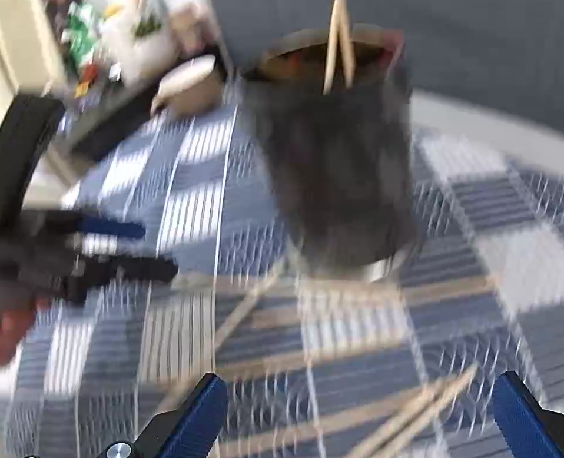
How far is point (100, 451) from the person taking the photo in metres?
0.234

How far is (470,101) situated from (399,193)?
251 mm

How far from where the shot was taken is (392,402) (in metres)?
0.201

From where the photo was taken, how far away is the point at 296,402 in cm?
22.1

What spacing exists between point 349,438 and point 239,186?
28.1 centimetres

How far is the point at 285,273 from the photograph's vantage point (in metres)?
0.296

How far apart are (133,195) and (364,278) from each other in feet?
1.115

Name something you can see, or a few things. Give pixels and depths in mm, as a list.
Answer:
- mug [189, 86]: 521 mm
- cluttered shelf [103, 30]: 588 mm

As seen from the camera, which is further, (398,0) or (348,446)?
(398,0)

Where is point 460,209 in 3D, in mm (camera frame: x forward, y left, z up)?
(289, -153, 20)

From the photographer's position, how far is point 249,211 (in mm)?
363

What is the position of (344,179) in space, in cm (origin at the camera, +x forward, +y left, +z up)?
(20.0, -3.4, 2.8)

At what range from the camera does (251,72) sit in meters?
0.221

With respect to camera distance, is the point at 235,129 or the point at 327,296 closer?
the point at 327,296

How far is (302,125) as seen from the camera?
6.97 inches

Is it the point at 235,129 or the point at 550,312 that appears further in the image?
the point at 235,129

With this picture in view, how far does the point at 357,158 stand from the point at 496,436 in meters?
0.186

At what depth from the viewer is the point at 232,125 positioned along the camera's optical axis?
1.659 ft
